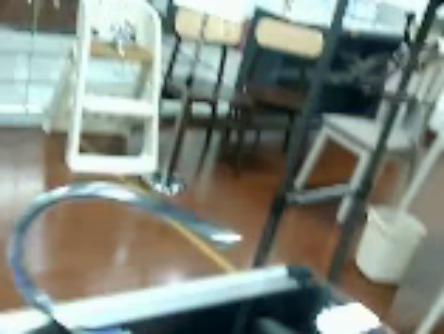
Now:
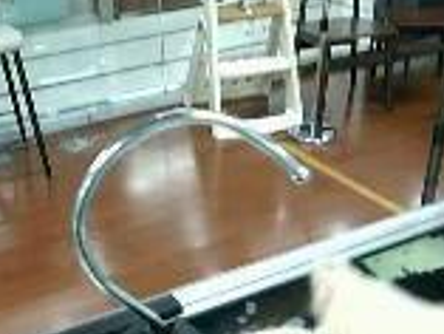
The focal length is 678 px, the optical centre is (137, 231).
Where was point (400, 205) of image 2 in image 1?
[232, 264]
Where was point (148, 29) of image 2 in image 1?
[18, 46]
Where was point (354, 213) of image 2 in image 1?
[190, 265]
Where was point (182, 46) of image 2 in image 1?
[50, 70]
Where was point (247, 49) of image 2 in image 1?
[113, 88]
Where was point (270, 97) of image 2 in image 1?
[128, 138]
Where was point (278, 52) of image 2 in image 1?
[143, 97]
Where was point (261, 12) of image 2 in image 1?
[132, 56]
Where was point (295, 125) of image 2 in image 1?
[148, 171]
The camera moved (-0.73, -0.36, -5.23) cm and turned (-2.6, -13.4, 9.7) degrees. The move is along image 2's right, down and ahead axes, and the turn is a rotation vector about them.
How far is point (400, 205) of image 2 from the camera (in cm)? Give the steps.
Same point in image 1: (232, 264)
Lens distortion: small
Without the rotation = (232, 264) rotated by (2.6, 13.4, -9.7) degrees = (403, 203)
Shift in x = 403 - 400 = 3 px, too small to triangulate
Depth by eye ≈ 248.4 cm
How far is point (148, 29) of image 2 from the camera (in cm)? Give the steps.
Same point in image 1: (18, 46)
Lens distortion: small
Without the rotation = (18, 46) rotated by (2.6, 13.4, -9.7) degrees = (145, 26)
Shift in x = 145 - 148 = -3 px, too small to triangulate
Depth by eye ≈ 348.2 cm
